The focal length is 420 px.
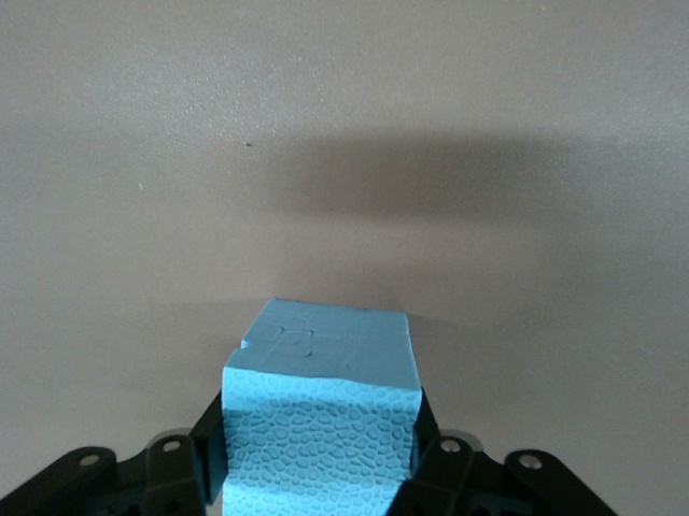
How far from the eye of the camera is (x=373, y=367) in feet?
0.435

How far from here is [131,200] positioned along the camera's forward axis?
17.1 centimetres

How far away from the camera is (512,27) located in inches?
5.78

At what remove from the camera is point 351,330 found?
0.156 m

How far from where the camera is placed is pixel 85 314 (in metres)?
0.185

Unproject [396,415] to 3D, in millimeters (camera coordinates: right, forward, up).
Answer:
(14, 123, -45)

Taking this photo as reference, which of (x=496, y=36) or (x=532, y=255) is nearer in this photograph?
(x=496, y=36)

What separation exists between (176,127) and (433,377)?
150 millimetres

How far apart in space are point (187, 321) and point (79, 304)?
0.163 feet

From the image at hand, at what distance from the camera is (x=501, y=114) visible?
155 mm

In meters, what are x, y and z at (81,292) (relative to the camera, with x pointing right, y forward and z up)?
(-0.118, 0.183, -0.013)

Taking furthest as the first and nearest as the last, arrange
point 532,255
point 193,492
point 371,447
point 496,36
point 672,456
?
point 672,456 > point 532,255 > point 496,36 > point 371,447 > point 193,492

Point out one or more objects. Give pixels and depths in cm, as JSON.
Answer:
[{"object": "light blue block", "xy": [320, 420], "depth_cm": 12.5}]

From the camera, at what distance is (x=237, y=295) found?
179 millimetres

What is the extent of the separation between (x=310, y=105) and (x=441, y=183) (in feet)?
0.191

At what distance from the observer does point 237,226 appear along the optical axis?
0.562 ft

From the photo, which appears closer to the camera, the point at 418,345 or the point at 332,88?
the point at 332,88

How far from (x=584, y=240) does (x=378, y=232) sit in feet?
0.269
